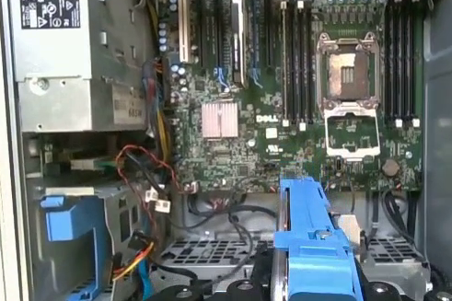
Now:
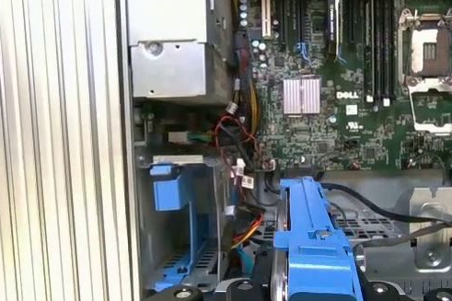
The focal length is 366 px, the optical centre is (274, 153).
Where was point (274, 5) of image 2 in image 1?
[194, 29]
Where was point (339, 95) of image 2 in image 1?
[258, 118]
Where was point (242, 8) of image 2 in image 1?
[161, 34]
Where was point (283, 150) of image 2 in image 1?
[205, 173]
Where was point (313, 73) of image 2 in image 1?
[232, 97]
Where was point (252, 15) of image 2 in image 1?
[173, 39]
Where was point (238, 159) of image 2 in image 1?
[151, 185]
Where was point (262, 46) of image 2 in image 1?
[182, 71]
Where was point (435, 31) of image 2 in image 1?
[353, 55]
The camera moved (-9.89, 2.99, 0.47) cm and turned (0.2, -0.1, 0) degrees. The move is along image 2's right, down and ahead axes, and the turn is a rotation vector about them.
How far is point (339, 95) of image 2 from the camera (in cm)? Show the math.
Same point in image 1: (258, 118)
Lens distortion: small
With the camera's turn undone = (258, 118) rotated by (-0.2, 0.1, 0) degrees = (259, 119)
Shift in x = 259 - 339 = -80 px
Pixels from centre = 259 - 274 = -15 px
Depth = (focal length × move right - pixels from centre × move ahead) / shift = (366 × (-9.89) - (-15) × 0.47) / (-80) = (-3619.74 - (-7.05)) / (-80) = -3612.69 / (-80) = 45.2 cm
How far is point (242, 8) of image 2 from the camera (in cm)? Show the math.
Same point in image 1: (161, 34)
Lens distortion: small
With the camera's turn undone = (161, 34) rotated by (-0.2, 0.1, 0) degrees = (162, 35)
Shift in x = 162 - 242 = -80 px
Pixels from centre = 162 - 274 = -112 px
Depth = (focal length × move right - pixels from centre × move ahead) / shift = (366 × (-9.89) - (-112) × 0.47) / (-80) = (-3619.74 - (-52.64)) / (-80) = -3567.1 / (-80) = 44.6 cm
